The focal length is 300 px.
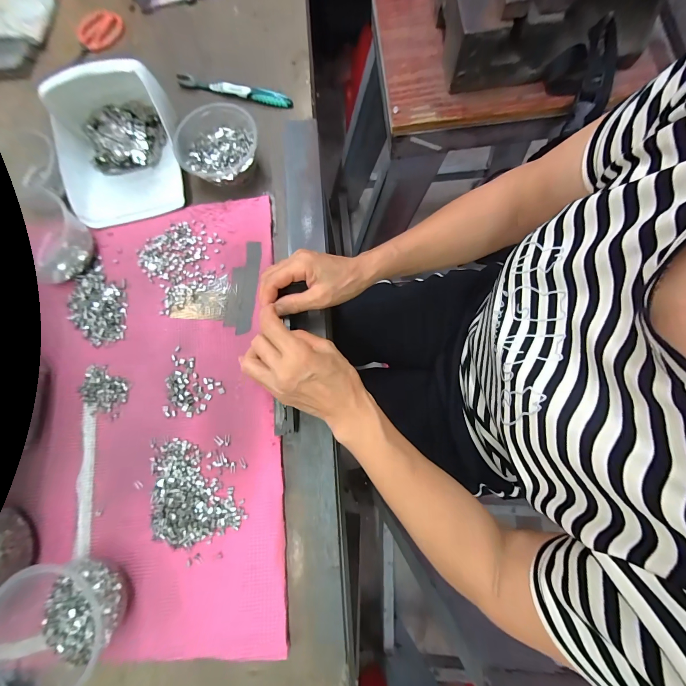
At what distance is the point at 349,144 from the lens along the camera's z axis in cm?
78.0

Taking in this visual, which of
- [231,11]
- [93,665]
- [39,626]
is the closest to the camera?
[93,665]

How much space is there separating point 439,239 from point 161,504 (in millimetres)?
432

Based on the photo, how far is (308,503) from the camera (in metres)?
0.34

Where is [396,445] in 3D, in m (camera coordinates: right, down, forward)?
(0.050, 0.095, 0.276)

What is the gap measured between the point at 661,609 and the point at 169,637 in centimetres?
40.6

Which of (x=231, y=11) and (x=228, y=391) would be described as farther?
(x=231, y=11)

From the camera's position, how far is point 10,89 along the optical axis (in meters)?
0.48

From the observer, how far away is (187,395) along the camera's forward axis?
0.35 meters

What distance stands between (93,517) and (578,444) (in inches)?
18.64

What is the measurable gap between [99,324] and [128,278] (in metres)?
0.07

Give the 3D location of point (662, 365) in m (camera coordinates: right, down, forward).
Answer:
(0.164, 0.012, 0.152)

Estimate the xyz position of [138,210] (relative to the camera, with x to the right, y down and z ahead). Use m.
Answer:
(-0.283, -0.184, 0.411)

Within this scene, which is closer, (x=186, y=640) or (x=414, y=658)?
(x=186, y=640)

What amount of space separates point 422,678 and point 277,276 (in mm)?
967

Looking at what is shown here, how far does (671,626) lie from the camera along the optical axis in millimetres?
136

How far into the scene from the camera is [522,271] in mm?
259

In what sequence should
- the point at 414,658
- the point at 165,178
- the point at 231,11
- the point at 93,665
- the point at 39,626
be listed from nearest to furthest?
1. the point at 93,665
2. the point at 39,626
3. the point at 165,178
4. the point at 231,11
5. the point at 414,658

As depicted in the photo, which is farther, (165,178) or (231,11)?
(231,11)

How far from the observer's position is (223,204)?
401 mm

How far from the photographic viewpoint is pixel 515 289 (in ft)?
0.87

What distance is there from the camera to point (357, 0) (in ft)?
2.90

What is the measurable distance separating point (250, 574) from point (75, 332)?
35.9cm
